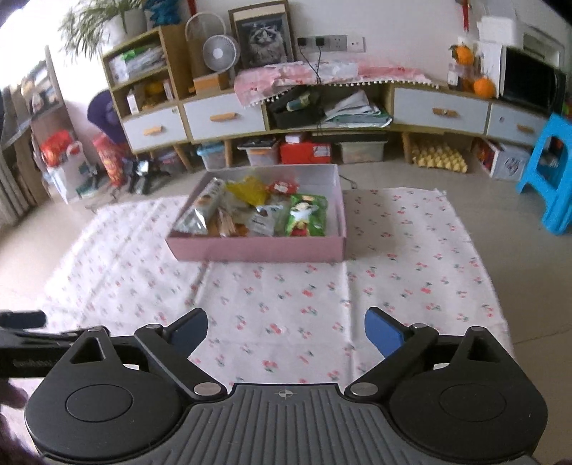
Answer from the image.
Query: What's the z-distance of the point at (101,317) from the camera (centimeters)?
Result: 32.3
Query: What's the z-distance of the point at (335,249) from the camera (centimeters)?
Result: 34.0
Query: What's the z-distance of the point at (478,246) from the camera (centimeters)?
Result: 74.8
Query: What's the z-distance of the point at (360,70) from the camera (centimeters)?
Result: 89.1
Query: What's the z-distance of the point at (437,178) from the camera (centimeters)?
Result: 103.8
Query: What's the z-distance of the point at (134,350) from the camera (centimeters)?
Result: 7.5
